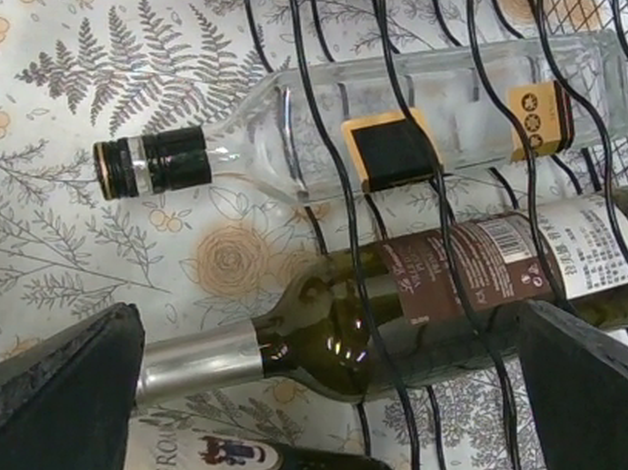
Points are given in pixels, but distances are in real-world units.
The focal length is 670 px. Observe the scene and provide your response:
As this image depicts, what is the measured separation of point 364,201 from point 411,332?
0.386 feet

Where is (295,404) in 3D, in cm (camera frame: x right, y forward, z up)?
(-1.0, 36.1, -9.2)

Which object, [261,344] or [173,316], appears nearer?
[261,344]

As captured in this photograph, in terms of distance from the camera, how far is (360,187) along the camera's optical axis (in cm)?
32.4

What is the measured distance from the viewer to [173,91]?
15.61 inches

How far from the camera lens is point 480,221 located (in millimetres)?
329

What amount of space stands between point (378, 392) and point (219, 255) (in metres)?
0.124

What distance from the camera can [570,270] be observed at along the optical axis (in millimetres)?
308

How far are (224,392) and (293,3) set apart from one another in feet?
0.738

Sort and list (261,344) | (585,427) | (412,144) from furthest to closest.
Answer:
(412,144)
(261,344)
(585,427)

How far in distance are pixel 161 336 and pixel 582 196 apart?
234mm

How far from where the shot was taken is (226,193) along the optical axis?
15.19 inches

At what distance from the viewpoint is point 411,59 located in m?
0.322

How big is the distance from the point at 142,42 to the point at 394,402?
0.257 m

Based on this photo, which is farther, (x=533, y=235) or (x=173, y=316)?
(x=173, y=316)

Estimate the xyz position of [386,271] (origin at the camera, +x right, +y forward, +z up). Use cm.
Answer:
(3.3, 30.4, -1.7)

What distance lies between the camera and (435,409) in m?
0.367

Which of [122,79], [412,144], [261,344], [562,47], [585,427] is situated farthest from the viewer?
[122,79]

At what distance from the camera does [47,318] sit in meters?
0.356

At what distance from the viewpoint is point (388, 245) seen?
12.50 inches

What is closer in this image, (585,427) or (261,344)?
(585,427)

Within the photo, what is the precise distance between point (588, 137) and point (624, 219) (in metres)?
0.053

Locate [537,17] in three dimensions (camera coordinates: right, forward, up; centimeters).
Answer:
(15.0, 44.1, 14.6)
